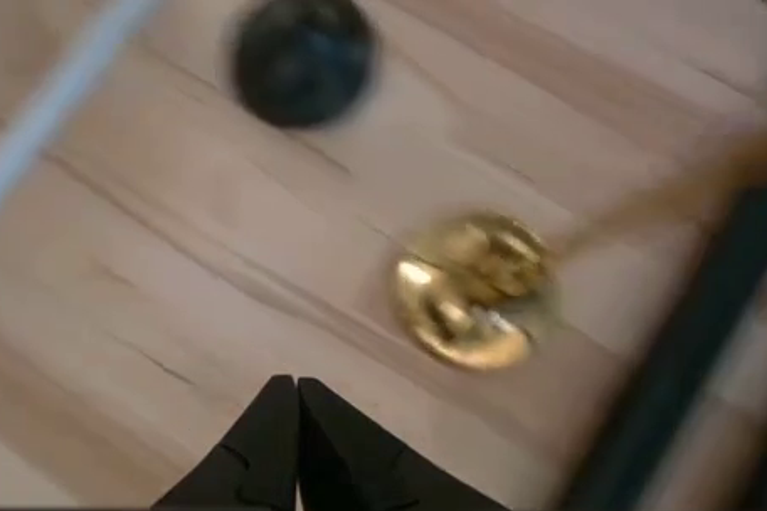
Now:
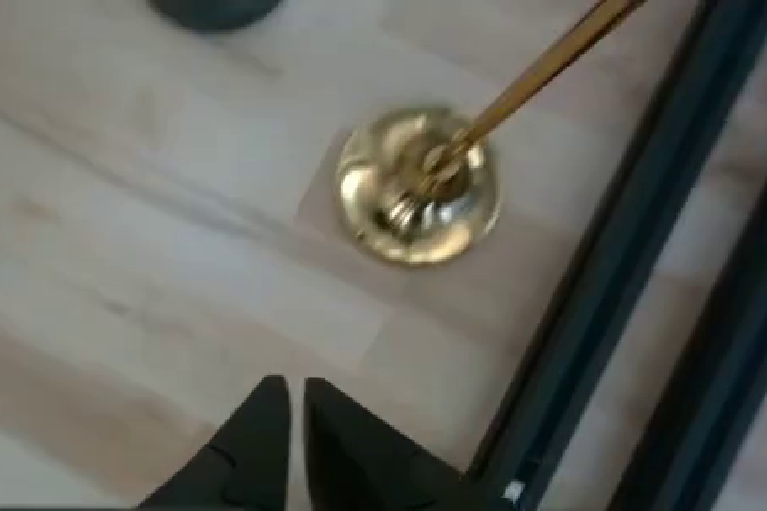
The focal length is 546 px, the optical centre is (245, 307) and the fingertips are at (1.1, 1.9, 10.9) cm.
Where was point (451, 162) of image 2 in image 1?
[508, 272]
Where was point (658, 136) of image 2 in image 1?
[719, 268]
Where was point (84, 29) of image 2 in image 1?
[174, 114]
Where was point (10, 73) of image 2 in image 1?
[104, 148]
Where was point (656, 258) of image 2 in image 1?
[713, 379]
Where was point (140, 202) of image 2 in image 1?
[207, 277]
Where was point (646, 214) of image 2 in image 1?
[704, 340]
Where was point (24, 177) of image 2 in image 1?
[103, 244]
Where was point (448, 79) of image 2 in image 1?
[509, 193]
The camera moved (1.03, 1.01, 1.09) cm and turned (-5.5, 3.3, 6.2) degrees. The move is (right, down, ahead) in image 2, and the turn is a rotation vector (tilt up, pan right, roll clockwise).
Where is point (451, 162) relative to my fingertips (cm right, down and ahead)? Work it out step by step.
In image 1: (508, 272)
Lens distortion: small
Without the rotation = (508, 272) rotated by (5.5, -3.3, -6.2) degrees = (465, 194)
Shift in y = 194 − 162 = 32 px
Pixels from centre = 194 − 307 = -113 px
Depth = (focal length × move down − pixels from centre × move ahead) / shift = (546 × 1.01 − (-113) × 1.09) / 32 = (551.46 − (-123.17)) / 32 = 674.63 / 32 = 21.1 cm
Right of the camera = (x − centre x) × depth / focal length = (451 − 245) × 21.1 / 546 = 8.0 cm
Down from the camera = (y − centre y) × depth / focal length = (162 − 307) × 21.1 / 546 = -5.6 cm
Offset = (right, down, depth) − fingertips = (8.0, -5.6, 21.1) − (1.1, 1.9, 10.9) = (6.9, -7.5, 10.2) cm
Between the fingers? no
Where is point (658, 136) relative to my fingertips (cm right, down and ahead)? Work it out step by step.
In image 1: (719, 268)
Lens distortion: small
Without the rotation = (719, 268) rotated by (5.5, -3.3, -6.2) degrees = (664, 170)
Shift in y = 170 − 136 = 34 px
Pixels from centre = 170 − 307 = -137 px
Depth = (focal length × move down − pixels from centre × move ahead) / shift = (546 × 1.01 − (-137) × 1.09) / 34 = (551.46 − (-149.33)) / 34 = 700.79 / 34 = 20.6 cm
Right of the camera ≈ 15.8 cm
Down from the camera ≈ -6.5 cm
Offset = (right, down, depth) − fingertips = (15.8, -6.5, 20.6) − (1.1, 1.9, 10.9) = (14.7, -8.4, 9.7) cm
Between the fingers? no
